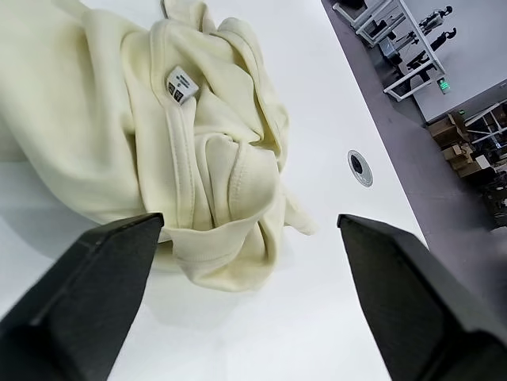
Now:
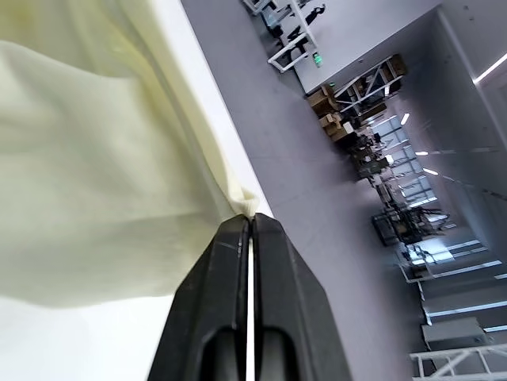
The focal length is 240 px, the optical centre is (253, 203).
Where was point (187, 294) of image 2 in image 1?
on the gripper
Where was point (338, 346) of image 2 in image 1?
on the gripper
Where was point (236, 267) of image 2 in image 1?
on the gripper
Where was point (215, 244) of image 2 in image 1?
on the gripper
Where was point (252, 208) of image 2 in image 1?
moved
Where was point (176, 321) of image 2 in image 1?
on the gripper
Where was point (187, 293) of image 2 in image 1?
on the gripper
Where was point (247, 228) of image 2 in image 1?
on the gripper
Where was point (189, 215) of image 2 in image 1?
out of view
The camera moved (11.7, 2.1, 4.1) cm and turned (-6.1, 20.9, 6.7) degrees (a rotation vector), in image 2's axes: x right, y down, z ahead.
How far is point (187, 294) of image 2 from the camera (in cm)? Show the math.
Match in image 1: it moves with the camera, so can't triangulate
Depth ≈ 6.1 cm
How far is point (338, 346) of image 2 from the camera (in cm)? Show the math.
Match in image 1: it moves with the camera, so can't triangulate
Depth ≈ 5.3 cm
